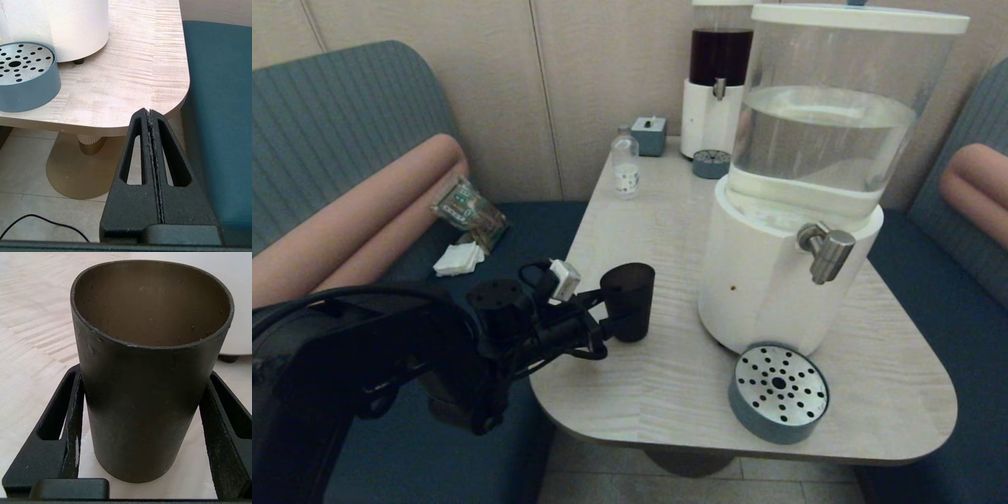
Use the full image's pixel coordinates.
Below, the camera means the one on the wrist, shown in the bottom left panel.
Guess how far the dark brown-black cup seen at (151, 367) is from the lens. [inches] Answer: ~3.3 inches
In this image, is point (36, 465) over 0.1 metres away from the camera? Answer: no
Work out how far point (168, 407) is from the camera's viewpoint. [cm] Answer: ~10.3 centimetres
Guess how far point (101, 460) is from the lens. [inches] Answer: ~6.4 inches
